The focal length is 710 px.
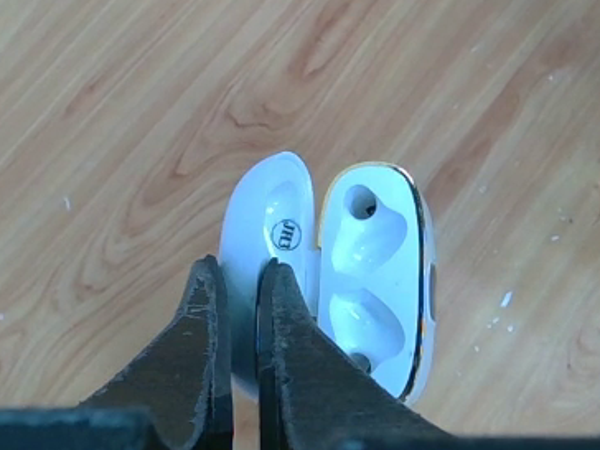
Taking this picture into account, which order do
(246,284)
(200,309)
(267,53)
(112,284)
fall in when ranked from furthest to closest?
1. (267,53)
2. (112,284)
3. (246,284)
4. (200,309)

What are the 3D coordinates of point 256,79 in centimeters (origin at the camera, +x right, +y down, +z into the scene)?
(-2.3, -7.6, 36.8)

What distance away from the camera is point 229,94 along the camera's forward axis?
0.367 meters

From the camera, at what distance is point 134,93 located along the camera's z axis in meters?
0.368

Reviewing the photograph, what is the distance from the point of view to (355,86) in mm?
367

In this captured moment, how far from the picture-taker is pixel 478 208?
0.351 meters

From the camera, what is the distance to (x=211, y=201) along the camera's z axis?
1.164 feet

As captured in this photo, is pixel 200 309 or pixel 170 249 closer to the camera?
pixel 200 309

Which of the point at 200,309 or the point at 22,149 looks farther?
the point at 22,149

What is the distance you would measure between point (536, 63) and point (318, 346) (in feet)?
1.014

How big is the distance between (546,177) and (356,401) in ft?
0.977

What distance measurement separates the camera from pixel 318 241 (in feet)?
0.520

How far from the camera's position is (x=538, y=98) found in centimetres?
36.3

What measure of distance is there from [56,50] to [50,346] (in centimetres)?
15.8

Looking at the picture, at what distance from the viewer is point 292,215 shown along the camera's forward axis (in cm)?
15.0

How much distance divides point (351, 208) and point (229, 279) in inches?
1.44

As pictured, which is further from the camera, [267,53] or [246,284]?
[267,53]

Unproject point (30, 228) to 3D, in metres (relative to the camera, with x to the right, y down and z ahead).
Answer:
(-0.137, 0.002, 0.353)

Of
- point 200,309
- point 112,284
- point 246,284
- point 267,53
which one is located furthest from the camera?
point 267,53

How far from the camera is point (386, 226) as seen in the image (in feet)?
0.509

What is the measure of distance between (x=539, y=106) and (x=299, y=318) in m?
0.288

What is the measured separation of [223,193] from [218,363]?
265 millimetres

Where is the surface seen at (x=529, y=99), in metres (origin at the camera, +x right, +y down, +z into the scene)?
(0.115, -0.063, 0.363)
